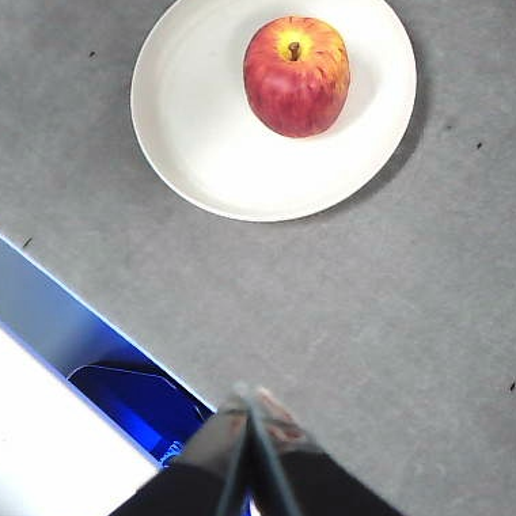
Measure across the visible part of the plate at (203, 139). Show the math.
Physical span ~ 20.5 cm
Edges: (131, 92), (414, 92)
Span in pixels = 414 - 131 = 283 px
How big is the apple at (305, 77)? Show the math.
Physical span ~ 6.8 cm
Edges: (243, 77), (349, 77)
Span in pixels = 349 - 243 = 106 px
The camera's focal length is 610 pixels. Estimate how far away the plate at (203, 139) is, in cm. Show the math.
Depth = focal length * physical span / span in pixels = 610 * 20.5 / 283 = 44.2 cm
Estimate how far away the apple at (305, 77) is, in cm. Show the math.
Depth = focal length * physical span / span in pixels = 610 * 6.8 / 106 = 39.1 cm
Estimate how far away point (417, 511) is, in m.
0.38
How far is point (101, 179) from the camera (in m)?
0.46
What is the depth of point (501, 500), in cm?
37.1
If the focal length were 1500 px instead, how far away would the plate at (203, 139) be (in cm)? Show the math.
Depth = focal length * physical span / span in pixels = 1500 * 20.5 / 283 = 108.7 cm
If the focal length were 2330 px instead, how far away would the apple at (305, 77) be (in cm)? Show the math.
Depth = focal length * physical span / span in pixels = 2330 * 6.8 / 106 = 149.5 cm
